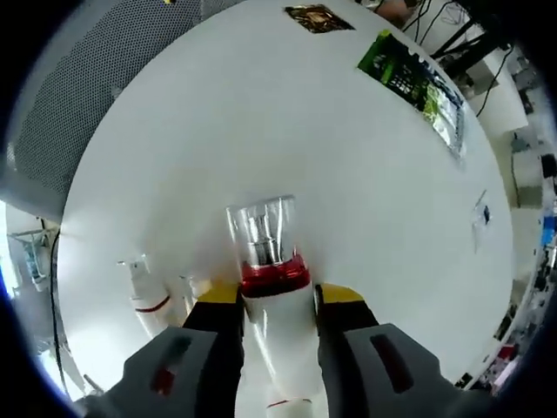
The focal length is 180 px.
Prompt: i need the depth for the spot at pixel [370, 179]
Measure in m. Roughly is fine.
Response: 0.12

Prompt: i need the depth for the red-ringed bottle at pixel [146, 300]
Measure in m. Roughly is fine.
Response: 0.10

Prompt: i need the depth for the spot at pixel [195, 289]
Measure in m. Roughly is fine.
Response: 0.12

